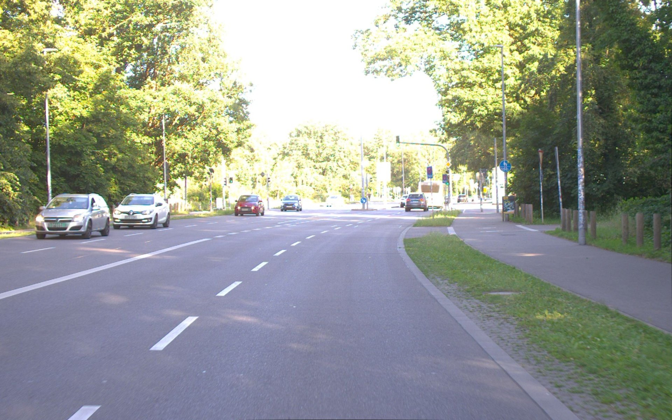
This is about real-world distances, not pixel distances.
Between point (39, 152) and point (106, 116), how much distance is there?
18366 mm

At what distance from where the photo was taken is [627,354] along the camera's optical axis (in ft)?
35.6

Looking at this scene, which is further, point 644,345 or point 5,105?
point 5,105

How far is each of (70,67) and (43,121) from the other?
39.0ft

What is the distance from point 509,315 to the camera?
48.4 feet

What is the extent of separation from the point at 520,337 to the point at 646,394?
148 inches

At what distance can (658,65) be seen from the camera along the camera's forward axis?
34090mm

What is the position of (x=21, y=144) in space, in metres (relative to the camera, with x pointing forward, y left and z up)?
(54.04, 14.08, 2.76)

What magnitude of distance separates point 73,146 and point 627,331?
57.6 meters

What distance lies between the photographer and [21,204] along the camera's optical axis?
5307 centimetres

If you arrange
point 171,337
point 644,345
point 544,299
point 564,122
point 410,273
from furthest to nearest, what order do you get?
point 564,122, point 410,273, point 544,299, point 171,337, point 644,345

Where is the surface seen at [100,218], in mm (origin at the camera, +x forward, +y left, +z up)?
(39080, 7581, -406)

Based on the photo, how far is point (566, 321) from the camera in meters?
13.7

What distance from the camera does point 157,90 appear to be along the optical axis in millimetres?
78925

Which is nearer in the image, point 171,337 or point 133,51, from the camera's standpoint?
point 171,337

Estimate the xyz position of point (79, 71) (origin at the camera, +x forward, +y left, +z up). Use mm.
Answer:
(57512, 12199, 6383)

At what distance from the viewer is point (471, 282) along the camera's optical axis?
19.8 metres

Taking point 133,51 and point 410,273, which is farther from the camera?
point 133,51

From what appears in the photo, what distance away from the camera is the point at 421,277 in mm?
21317

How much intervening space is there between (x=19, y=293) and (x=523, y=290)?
292 inches

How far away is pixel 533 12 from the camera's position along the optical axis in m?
71.8

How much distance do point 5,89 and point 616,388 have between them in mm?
43028

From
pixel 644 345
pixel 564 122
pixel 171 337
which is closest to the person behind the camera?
pixel 644 345
